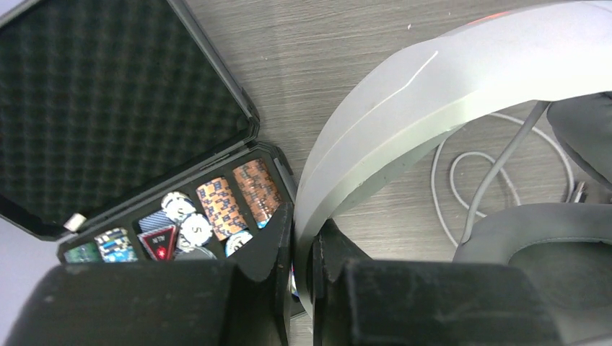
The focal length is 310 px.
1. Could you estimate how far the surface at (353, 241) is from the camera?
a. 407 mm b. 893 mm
a
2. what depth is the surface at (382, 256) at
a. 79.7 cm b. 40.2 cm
b
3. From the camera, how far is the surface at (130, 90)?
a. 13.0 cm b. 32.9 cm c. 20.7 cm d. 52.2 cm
b
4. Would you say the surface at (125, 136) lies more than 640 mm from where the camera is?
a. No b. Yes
a
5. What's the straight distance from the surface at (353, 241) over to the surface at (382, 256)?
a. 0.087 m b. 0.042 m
b
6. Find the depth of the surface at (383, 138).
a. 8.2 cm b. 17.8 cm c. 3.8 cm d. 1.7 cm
a
